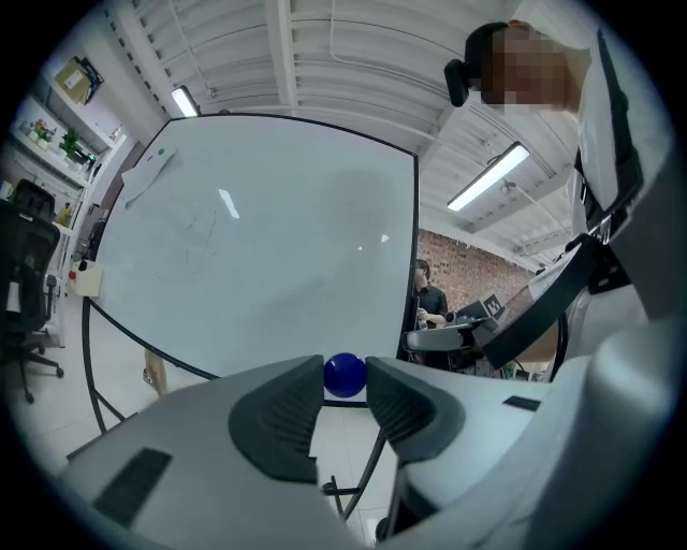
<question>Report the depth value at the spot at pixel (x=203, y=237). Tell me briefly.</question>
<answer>Somewhere near 38.2 cm.</answer>
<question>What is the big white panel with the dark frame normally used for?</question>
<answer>Writing and drawing with markers</answer>
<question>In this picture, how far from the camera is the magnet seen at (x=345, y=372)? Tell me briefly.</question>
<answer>Close to 10.4 cm.</answer>
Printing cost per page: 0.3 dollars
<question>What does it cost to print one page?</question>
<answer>Printing one page costs 0.3 dollars.</answer>
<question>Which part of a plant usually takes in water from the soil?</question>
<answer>The roots</answer>
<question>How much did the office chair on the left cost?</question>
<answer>Can't tell from the photo</answer>
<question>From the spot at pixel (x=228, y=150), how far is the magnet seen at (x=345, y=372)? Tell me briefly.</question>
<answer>Best guess: 75.3 cm.</answer>
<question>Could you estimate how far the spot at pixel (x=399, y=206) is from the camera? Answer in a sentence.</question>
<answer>The camera is 52.8 cm from the spot at pixel (x=399, y=206).</answer>
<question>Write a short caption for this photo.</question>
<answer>Robot gripper facing a whiteboard</answer>
